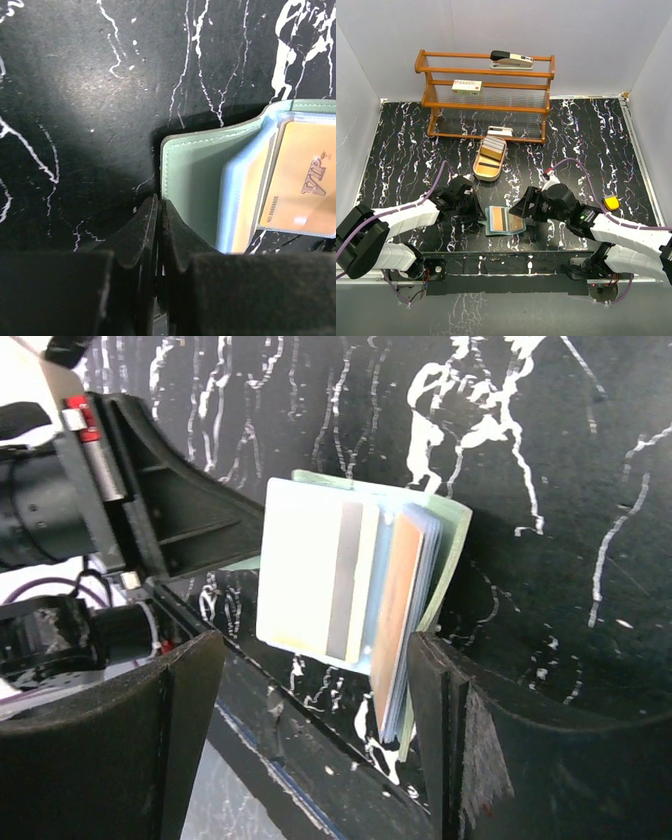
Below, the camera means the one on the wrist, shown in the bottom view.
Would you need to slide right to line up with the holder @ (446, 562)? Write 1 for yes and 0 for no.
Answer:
1
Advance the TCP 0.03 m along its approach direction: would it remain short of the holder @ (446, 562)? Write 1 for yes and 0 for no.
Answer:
0
